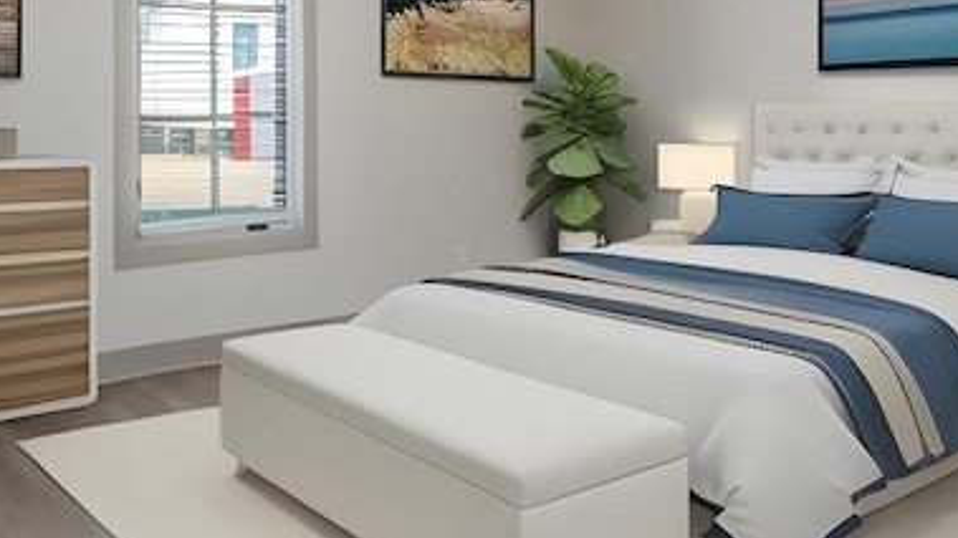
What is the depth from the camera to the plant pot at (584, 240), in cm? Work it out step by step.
Edge pixels: (557, 240), (606, 240)
Real size across the view ≈ 27.7 cm
Size in the image = 606 - 557 = 49 px
Focal length ≈ 990 px
Distance from the camera = focal length * real size / size in the image = 990 * 27.7 / 49 = 559.7 cm
